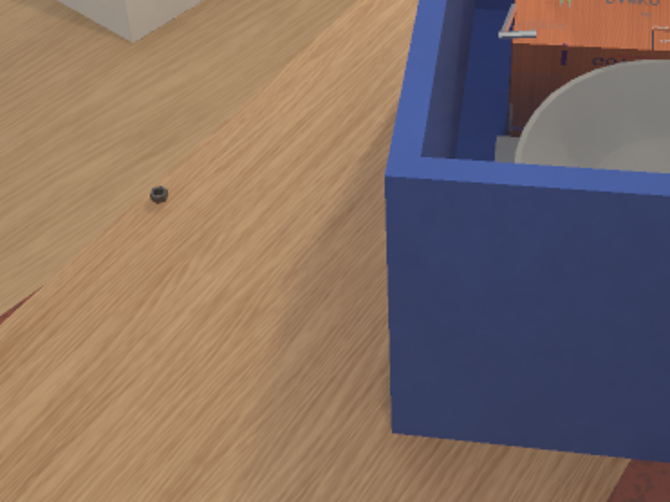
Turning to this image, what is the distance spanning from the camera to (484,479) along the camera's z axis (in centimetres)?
58.7

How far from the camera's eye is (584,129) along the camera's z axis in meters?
0.649

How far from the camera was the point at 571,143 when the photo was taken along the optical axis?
2.112 ft

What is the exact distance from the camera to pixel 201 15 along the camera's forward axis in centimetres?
212.1

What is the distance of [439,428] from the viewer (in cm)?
59.9

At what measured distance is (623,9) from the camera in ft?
2.221

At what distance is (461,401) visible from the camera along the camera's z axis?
0.582 meters

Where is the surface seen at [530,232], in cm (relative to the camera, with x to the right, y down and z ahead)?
(7.9, -0.8, 49.7)

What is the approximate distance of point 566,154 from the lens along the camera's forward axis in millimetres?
640

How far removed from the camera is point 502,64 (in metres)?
0.810
